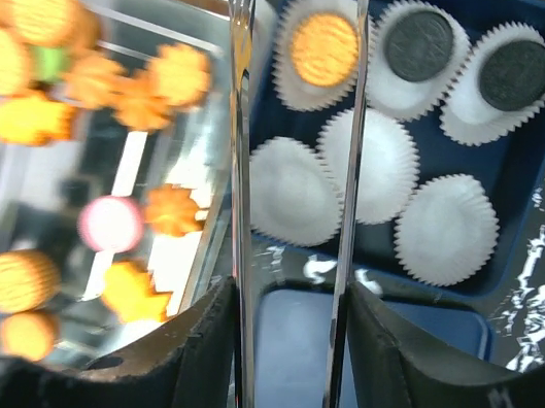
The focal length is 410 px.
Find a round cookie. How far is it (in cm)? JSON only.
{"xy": [324, 43], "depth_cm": 27.5}
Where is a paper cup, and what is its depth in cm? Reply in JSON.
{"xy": [447, 229], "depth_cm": 30.2}
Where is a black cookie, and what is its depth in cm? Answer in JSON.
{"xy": [515, 74], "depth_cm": 26.8}
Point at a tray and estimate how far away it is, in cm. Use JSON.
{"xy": [509, 164], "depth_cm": 29.3}
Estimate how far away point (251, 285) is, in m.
0.321
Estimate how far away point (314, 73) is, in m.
0.279
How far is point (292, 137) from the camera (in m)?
0.305
